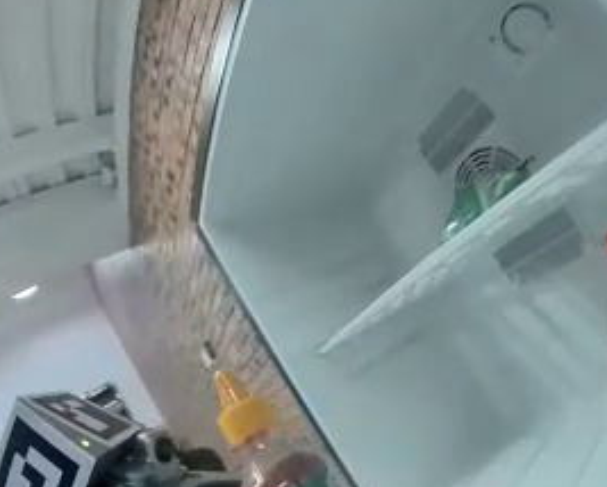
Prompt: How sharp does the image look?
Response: Rather soft and blurry

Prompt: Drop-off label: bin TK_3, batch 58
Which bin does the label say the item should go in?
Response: The label says it should go in bin TK_3.

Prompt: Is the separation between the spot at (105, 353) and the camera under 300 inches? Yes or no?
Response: Yes

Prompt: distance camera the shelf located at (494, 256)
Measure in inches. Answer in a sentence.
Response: The distance from the camera to the shelf located at (494, 256) is 13.0 inches.

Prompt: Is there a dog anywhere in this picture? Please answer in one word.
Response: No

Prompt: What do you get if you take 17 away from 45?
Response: Taking 17 away from 45 leaves 28.

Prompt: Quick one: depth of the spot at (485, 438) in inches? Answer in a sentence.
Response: The range from the camera to the spot at (485, 438) is 12.5 inches.

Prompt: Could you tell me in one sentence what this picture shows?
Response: It shows a tilted view into a pale, mostly empty compartment with a divider, vents and something green inside, while a bottle with a yellow nozzle and a black-and-white patterned cube sit near the bottom.

